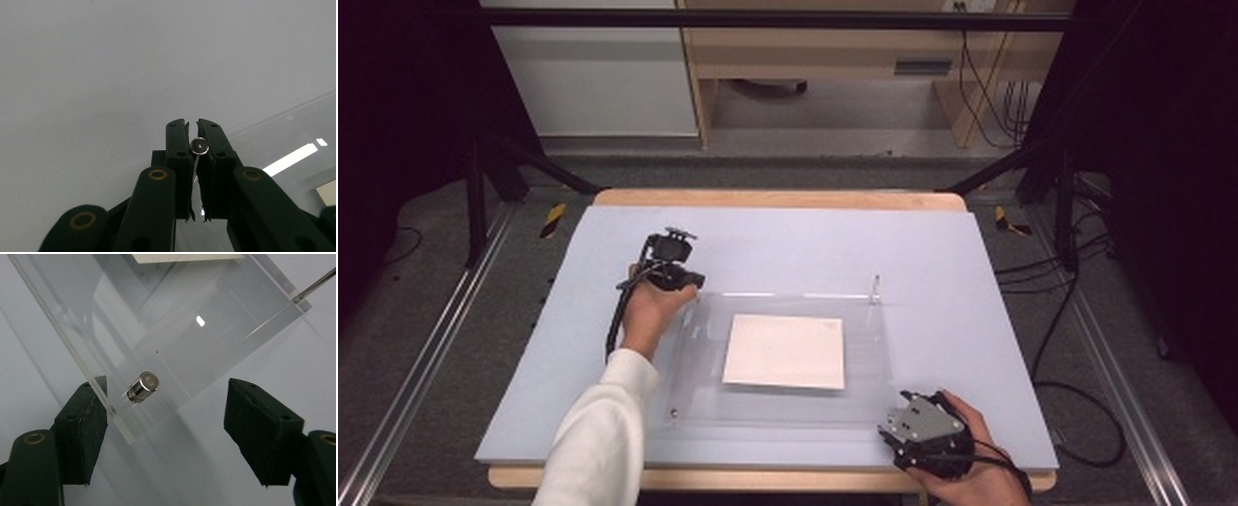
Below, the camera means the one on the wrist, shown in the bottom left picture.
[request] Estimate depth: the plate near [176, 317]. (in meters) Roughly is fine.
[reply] around 0.17 m
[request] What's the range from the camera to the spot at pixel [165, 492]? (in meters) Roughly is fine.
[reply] around 0.12 m
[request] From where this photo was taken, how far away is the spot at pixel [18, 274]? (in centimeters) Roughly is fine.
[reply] around 13 cm
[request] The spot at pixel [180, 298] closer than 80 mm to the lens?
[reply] no
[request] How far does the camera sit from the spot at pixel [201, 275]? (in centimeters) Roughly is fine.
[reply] around 20 cm
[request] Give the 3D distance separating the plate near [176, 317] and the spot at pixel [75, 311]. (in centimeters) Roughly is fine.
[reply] around 7 cm
